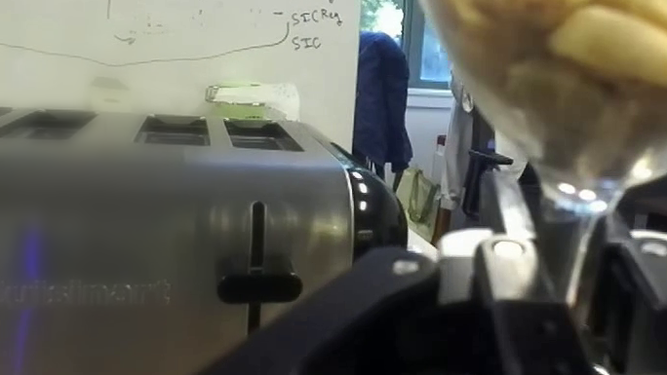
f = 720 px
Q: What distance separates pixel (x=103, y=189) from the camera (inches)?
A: 11.9 inches
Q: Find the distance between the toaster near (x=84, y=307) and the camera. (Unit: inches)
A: 11.9 inches
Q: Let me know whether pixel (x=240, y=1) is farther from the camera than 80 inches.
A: no
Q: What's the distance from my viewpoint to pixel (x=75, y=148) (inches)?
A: 12.6 inches
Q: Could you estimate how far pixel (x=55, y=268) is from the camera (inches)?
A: 11.7 inches
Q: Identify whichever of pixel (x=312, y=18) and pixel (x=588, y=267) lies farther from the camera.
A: pixel (x=312, y=18)
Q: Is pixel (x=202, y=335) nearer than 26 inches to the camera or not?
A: yes
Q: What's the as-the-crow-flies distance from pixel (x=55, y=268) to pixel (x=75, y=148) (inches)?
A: 2.1 inches
